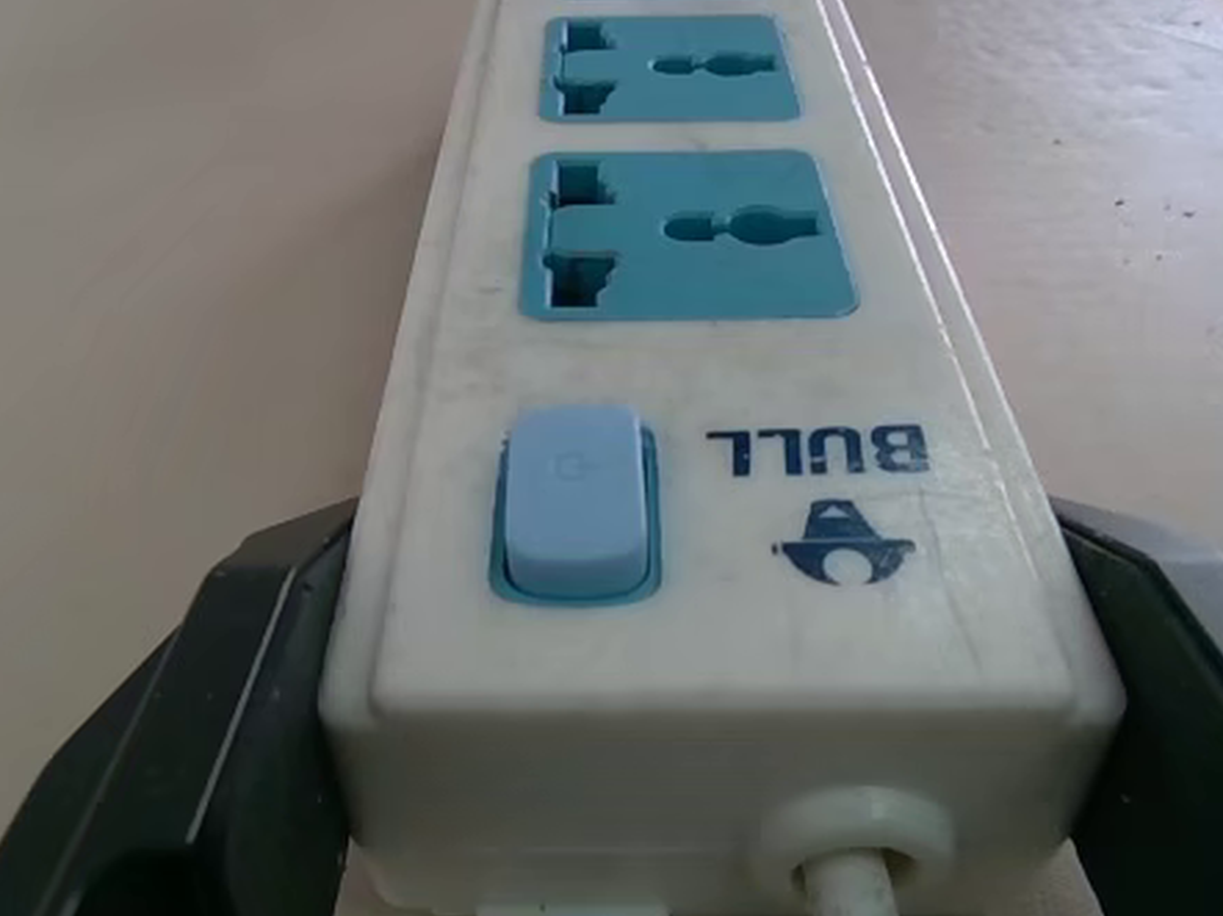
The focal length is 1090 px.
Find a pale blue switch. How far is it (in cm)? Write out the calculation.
Location: (576, 505)
Edge pixels: (496, 503), (654, 503)
Size in pixels = 654 - 496 = 158 px
Real size ~ 1.2 cm
Depth = focal length * real size / size in pixels = 1090 * 1.2 / 158 = 8.3 cm
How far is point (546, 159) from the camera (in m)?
0.12
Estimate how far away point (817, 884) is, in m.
0.08
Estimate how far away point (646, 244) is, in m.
0.11
